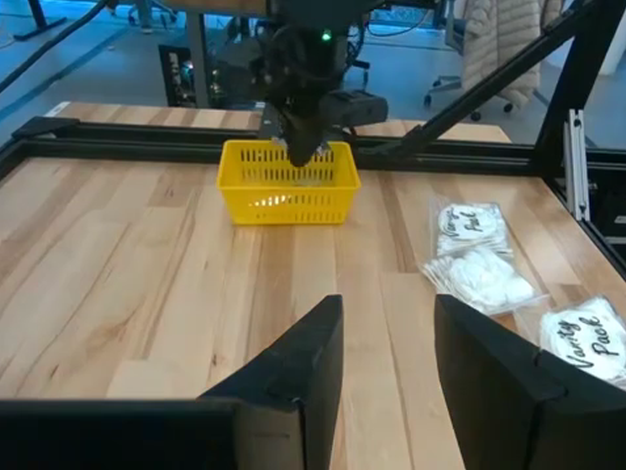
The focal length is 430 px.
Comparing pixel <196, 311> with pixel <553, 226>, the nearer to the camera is pixel <196, 311>.
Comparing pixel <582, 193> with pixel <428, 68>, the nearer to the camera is pixel <582, 193>.
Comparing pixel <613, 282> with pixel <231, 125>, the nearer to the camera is pixel <613, 282>.
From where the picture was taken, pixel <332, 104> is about 37 cm away.
